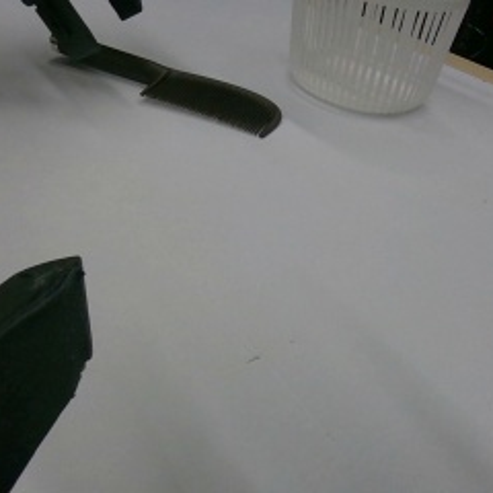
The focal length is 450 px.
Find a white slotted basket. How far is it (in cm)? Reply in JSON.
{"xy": [368, 48], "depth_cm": 32.4}
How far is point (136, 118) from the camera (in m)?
0.326
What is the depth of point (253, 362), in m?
0.185
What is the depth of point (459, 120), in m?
0.370
